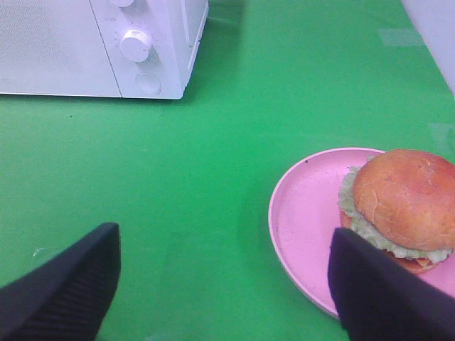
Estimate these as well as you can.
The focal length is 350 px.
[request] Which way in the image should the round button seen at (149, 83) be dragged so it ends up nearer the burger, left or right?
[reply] Right.
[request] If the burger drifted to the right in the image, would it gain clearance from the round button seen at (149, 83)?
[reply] Yes.
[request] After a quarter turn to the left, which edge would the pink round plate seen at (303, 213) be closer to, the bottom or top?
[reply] Top.
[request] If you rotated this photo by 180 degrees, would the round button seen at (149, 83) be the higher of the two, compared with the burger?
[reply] No.
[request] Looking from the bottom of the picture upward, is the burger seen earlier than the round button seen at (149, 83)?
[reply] Yes.
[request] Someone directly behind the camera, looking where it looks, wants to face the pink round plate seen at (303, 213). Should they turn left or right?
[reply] Right.
